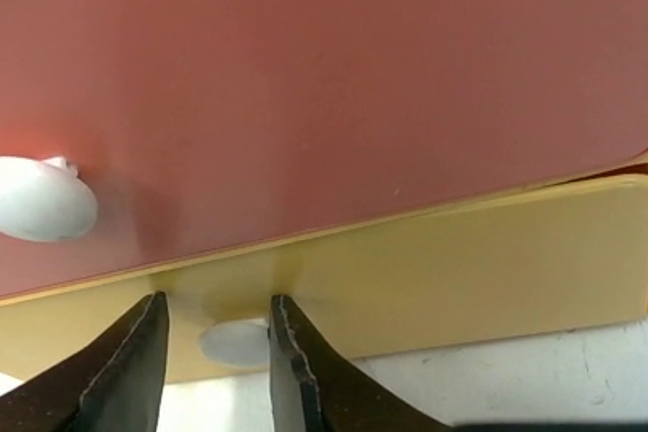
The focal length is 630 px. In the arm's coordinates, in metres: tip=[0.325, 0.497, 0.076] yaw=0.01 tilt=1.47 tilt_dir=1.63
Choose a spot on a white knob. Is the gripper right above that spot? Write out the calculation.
White knob: at (29, 199)
Where the gripper would land: (217, 310)
Error right in the image ≈ 0.001 m
Error up in the image ≈ -0.010 m, after correcting for the viewing angle (in raw pixels, the point is above the landing spot)
Image right, in the arm's axes = (cos(yaw), sin(yaw)) = (cos(0.01), sin(0.01)) = (1.000, 0.010)
Image up, in the arm's axes = (-sin(yaw), cos(yaw)) = (-0.010, 1.000)
Move = error right · image right + error up · image up = 0.001 · (1.000, 0.010) + (-0.010) · (-0.010, 1.000) = (0.001, -0.010) m
Goal = tip + move = (0.325, 0.497) + (0.001, -0.010) = (0.326, 0.487) m
Distance to move = √(0.001² + (-0.010)²) = 0.010 m
Lined up (within 0.02 m)? 0.010 < 0.02, so yes
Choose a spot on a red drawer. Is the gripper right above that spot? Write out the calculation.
Red drawer: at (270, 41)
Where the gripper would land: (217, 310)
Error right in the image ≈ 0.045 m
Error up in the image ≈ -0.006 m, after correcting for the viewing angle (in raw pixels, the point is above the landing spot)
Image right, in the arm's axes = (cos(yaw), sin(yaw)) = (cos(0.01), sin(0.01)) = (1.000, 0.010)
Image up, in the arm's axes = (-sin(yaw), cos(yaw)) = (-0.010, 1.000)
Move = error right · image right + error up · image up = 0.045 · (1.000, 0.010) + (-0.006) · (-0.010, 1.000) = (0.045, -0.006) m
Goal = tip + move = (0.325, 0.497) + (0.045, -0.006) = (0.370, 0.491) m
Distance to move = √(0.045² + (-0.006)²) = 0.045 m
Lined up (within 0.02 m)? 0.045 ≥ 0.02, so no
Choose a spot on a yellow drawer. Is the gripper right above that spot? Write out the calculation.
Yellow drawer: at (568, 255)
Where the gripper would land: (217, 310)
Error right in the image ≈ 0.075 m
Error up in the image ≈ -0.005 m, after correcting for the viewing angle (in raw pixels, the point is above the landing spot)
Image right, in the arm's axes = (cos(yaw), sin(yaw)) = (cos(0.01), sin(0.01)) = (1.000, 0.010)
Image up, in the arm's axes = (-sin(yaw), cos(yaw)) = (-0.010, 1.000)
Move = error right · image right + error up · image up = 0.075 · (1.000, 0.010) + (-0.005) · (-0.010, 1.000) = (0.075, -0.004) m
Goal = tip + move = (0.325, 0.497) + (0.075, -0.004) = (0.400, 0.493) m
Distance to move = √(0.075² + (-0.004)²) = 0.075 m
Lined up (within 0.02 m)? 0.075 ≥ 0.02, so no
